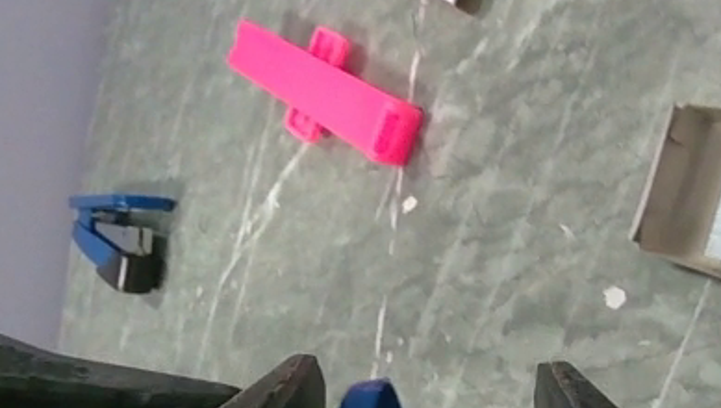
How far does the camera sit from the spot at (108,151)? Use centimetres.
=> Roughly 70.0 centimetres.
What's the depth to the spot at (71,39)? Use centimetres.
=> Roughly 79.1 centimetres.
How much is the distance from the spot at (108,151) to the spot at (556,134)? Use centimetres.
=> Roughly 51.8 centimetres.
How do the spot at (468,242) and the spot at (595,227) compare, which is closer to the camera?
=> The spot at (595,227).
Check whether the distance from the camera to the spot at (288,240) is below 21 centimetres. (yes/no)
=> No.
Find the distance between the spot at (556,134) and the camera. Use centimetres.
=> Roughly 25.7 centimetres.
